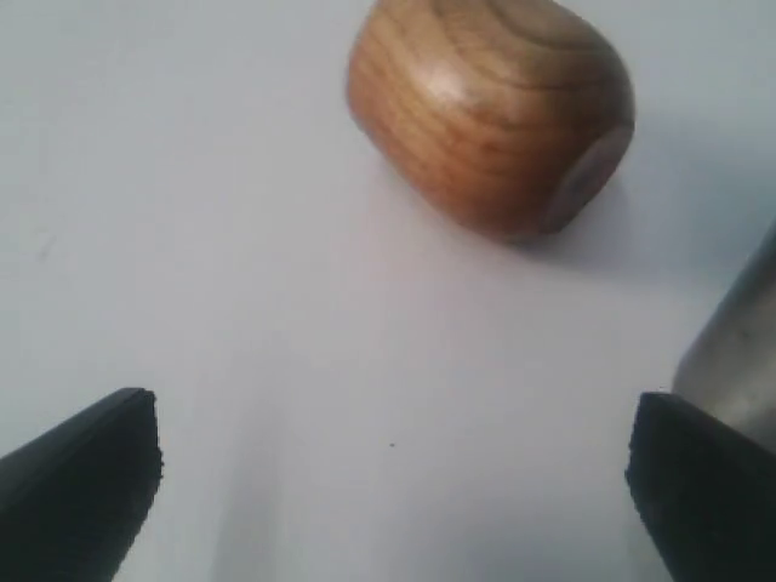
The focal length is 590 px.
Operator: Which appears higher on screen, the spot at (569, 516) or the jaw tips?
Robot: the jaw tips
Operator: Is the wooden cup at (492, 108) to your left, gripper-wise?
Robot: no
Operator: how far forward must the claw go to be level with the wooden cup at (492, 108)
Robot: roughly 2.4 in
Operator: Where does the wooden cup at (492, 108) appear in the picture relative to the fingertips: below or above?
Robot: above
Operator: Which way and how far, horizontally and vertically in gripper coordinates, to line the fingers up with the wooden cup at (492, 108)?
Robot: right by 1.0 in, up by 2.2 in
